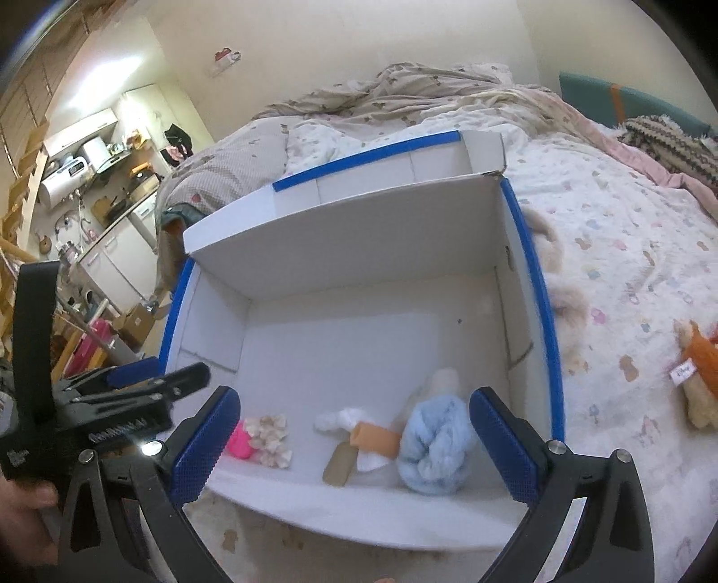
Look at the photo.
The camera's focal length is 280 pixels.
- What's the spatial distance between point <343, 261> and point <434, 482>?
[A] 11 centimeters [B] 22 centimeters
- [B] 22 centimeters
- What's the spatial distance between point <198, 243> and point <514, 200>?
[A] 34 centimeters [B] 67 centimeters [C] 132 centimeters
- [A] 34 centimeters
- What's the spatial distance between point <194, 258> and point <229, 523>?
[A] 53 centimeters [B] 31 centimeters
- [B] 31 centimeters
